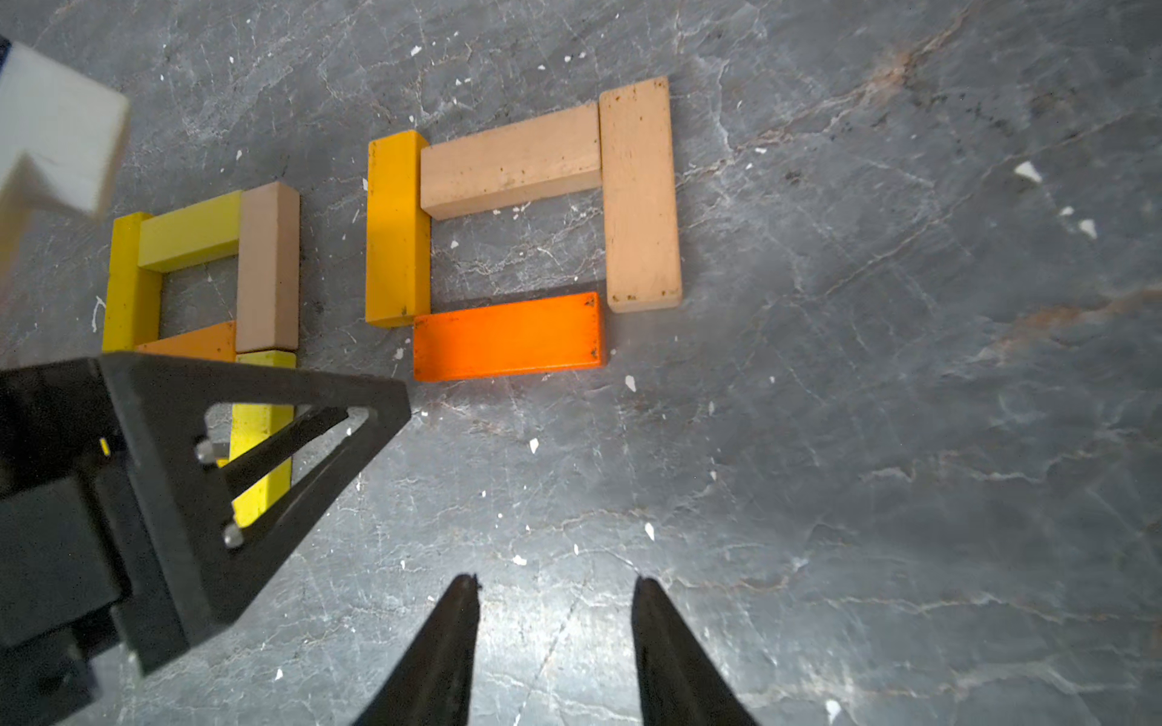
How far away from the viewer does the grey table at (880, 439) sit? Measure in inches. About 5.8 inches.
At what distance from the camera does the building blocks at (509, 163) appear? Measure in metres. About 0.188 metres.
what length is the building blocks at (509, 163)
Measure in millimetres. About 89 millimetres.
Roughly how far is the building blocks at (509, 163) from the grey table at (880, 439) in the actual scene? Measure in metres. About 0.184 metres.
